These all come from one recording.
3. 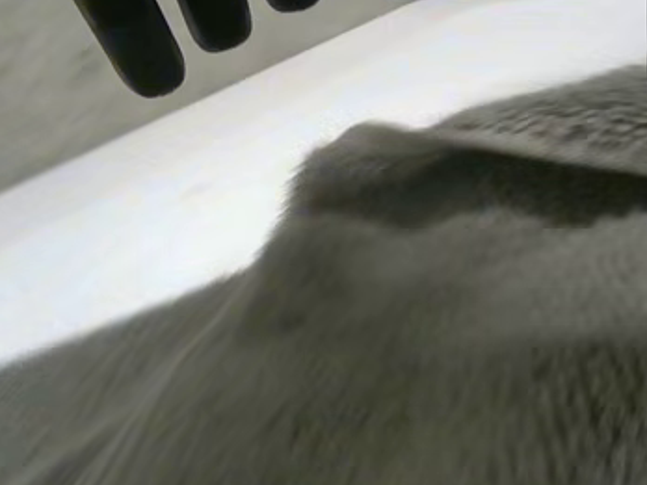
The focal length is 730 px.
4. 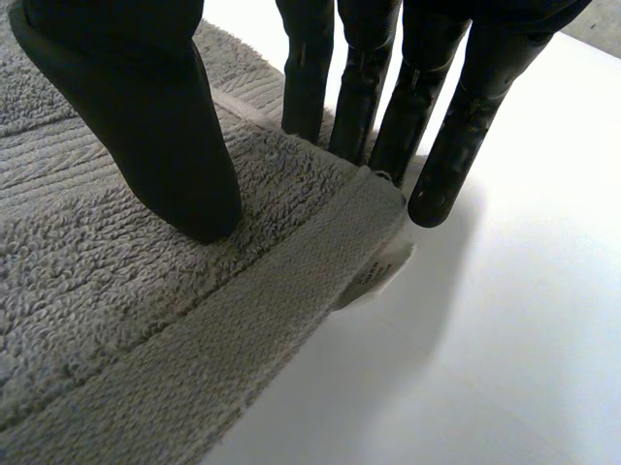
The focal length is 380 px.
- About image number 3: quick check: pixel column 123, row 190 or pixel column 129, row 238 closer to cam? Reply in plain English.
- Pixel column 129, row 238 is closer.
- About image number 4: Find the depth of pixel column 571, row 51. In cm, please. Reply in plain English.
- I'd estimate 42.5cm.
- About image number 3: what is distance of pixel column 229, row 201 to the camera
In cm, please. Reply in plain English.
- Roughly 42.6cm from the viewpoint.
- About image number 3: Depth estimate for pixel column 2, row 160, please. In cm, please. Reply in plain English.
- Estimated at 61.6cm.
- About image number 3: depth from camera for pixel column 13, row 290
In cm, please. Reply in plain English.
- It's roughly 40.6cm from the lens.
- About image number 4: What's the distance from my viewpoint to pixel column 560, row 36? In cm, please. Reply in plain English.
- Depth: 46.1cm.
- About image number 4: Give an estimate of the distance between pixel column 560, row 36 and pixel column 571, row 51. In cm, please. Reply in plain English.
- Looks like 5.2cm.
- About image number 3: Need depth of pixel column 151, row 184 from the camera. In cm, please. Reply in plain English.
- Looks like 50.4cm.
